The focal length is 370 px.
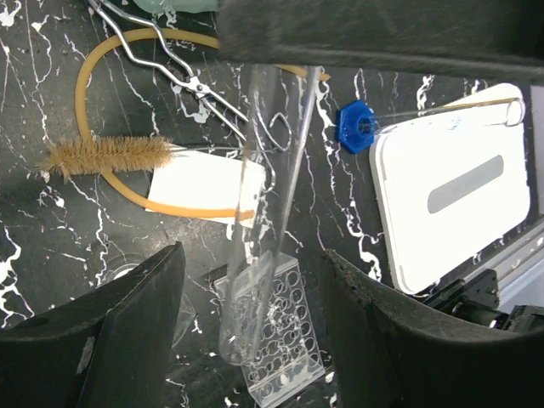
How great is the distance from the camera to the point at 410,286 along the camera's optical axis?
467mm

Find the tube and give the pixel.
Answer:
(262, 238)

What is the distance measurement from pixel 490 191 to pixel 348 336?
1.694 feet

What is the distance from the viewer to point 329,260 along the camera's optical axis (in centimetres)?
13.3

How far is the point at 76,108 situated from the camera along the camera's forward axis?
10.49 inches

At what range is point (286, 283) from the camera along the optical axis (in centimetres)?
38.4

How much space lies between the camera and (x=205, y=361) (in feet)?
1.14

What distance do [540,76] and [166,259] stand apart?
0.11 m

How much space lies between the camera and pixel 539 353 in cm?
4.0

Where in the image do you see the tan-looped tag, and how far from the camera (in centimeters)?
[198,183], 32.0 centimeters

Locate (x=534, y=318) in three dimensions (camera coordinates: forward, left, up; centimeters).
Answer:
(44.5, -31.1, -13.6)

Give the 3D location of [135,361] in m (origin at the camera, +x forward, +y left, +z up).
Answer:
(0.089, 0.034, -0.039)

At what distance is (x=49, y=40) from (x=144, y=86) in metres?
0.07

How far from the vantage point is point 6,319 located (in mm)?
261

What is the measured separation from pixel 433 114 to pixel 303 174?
0.20m

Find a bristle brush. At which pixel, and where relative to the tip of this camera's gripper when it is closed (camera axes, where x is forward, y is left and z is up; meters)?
[109, 155], offset (0.116, 0.110, 0.054)

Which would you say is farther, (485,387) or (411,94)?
(411,94)

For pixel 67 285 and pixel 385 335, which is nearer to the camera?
pixel 385 335

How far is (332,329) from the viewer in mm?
122

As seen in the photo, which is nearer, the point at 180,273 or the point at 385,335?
the point at 385,335
